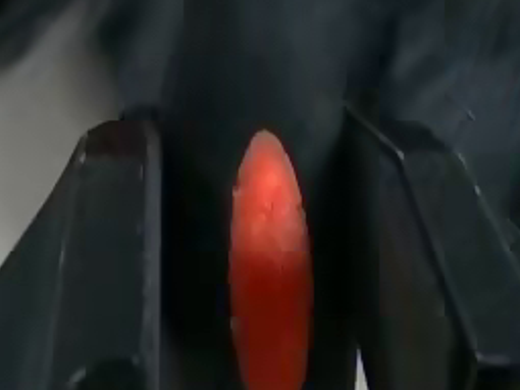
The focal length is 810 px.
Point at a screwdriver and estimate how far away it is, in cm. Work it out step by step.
Pixel: (249, 192)
Edge pixels: (171, 69), (333, 68)
Apparent size = sqrt((333 - 171)^2 + (69 - 68)^2) = 162 px
True size ≈ 1.7 cm
Distance from the camera = focal length * true size / apparent size = 810 * 1.7 / 162 = 8.5 cm
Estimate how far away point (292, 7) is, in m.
0.085
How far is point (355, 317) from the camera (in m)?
0.080
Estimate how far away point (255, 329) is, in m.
0.077
